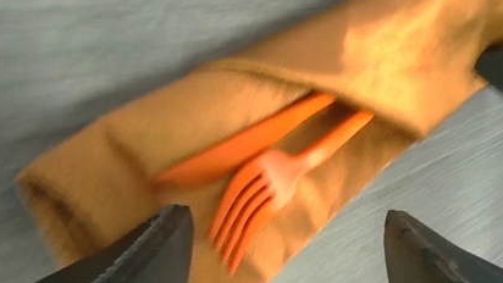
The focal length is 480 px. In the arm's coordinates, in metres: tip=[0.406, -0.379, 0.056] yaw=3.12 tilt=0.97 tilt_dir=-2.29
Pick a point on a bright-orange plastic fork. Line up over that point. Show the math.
Bright-orange plastic fork: pixel (263, 186)
Spot straight below the gripper: (246, 206)
Offset right in the picture ≈ 0.007 m
Offset up in the picture ≈ 0.006 m
Picture right, in the arm's axes = (cos(yaw), sin(yaw)) = (cos(3.12), sin(3.12)) = (-1.000, 0.022)
Picture up, in the arm's axes = (-sin(yaw), cos(yaw)) = (-0.022, -1.000)
Move = offset right × picture right + offset up × picture up = 0.007 × (-1.000, 0.022) + 0.006 × (-0.022, -1.000) = (-0.007, -0.006) m
New position = tip + move = (0.406, -0.379) + (-0.007, -0.006) = (0.399, -0.385) m
Distance to move = √((-0.007)² + (-0.006)²) = 0.009 m
Lined up before the move (within 0.02 m)? 0.009 < 0.02, so yes
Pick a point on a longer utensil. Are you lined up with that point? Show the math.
Longer utensil: pixel (221, 159)
Spot straight below the gripper: (246, 206)
Offset right in the picture ≈ -0.010 m
Offset up in the picture ≈ 0.018 m
Picture right, in the arm's axes = (cos(yaw), sin(yaw)) = (cos(3.12), sin(3.12)) = (-1.000, 0.022)
Picture up, in the arm's axes = (-sin(yaw), cos(yaw)) = (-0.022, -1.000)
Move = offset right × picture right + offset up × picture up = -0.010 × (-1.000, 0.022) + 0.018 × (-0.022, -1.000) = (0.010, -0.018) m
New position = tip + move = (0.406, -0.379) + (0.010, -0.018) = (0.416, -0.397) m
Distance to move = √(0.010² + (-0.018)²) = 0.021 m
Lined up (within 0.02 m)? 0.021 ≥ 0.02, so no
